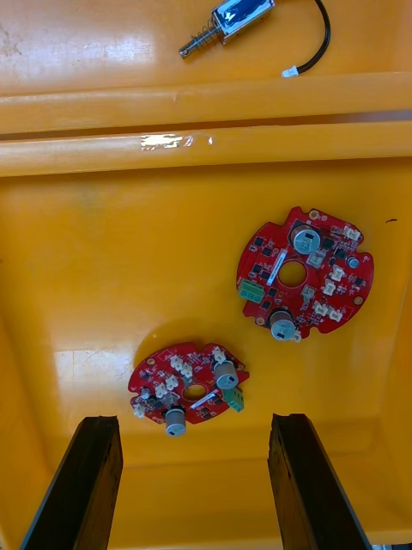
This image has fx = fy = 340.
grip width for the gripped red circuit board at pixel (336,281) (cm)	9.0
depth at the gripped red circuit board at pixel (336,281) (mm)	230
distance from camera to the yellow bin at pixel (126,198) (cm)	21.8
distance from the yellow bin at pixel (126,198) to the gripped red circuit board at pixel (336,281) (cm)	15.1
